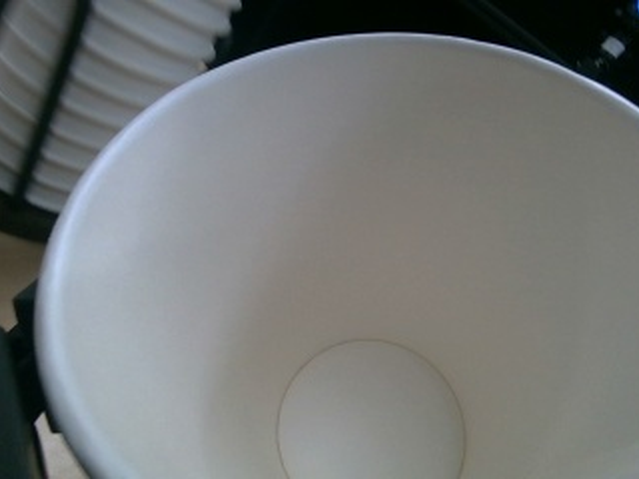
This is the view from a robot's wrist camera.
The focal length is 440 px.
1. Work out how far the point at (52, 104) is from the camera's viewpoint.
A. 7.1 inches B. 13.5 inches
A
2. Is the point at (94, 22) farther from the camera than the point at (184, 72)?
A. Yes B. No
B
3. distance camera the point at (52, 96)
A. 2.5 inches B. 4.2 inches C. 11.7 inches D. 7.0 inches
D
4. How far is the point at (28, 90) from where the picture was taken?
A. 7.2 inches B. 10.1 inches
A
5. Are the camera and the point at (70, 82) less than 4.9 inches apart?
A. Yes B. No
B
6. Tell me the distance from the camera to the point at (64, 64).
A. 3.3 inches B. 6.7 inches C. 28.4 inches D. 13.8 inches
B
